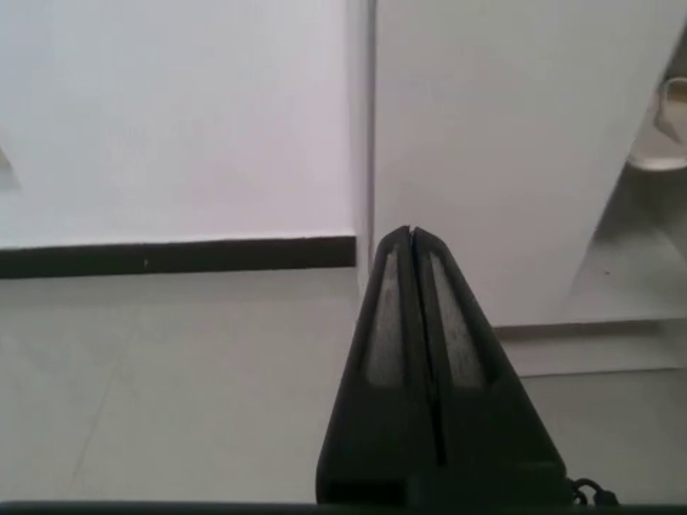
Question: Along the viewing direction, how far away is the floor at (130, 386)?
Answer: 23 inches.

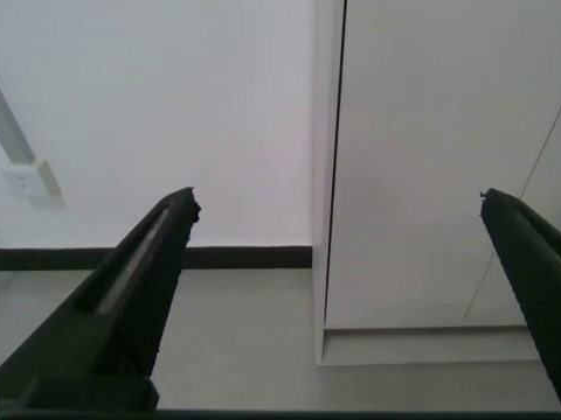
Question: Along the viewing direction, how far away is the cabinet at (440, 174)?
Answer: 15 inches.

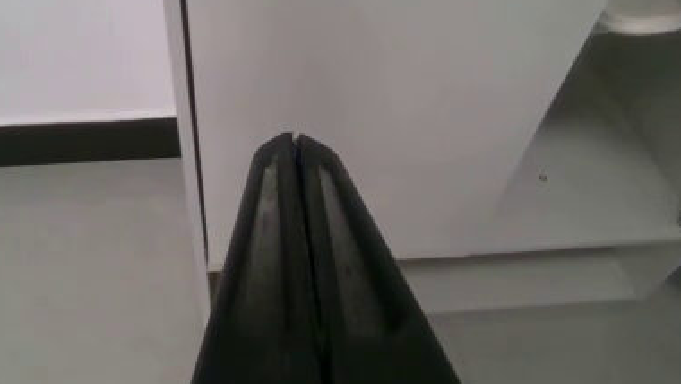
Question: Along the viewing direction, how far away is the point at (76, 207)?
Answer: 22 inches.

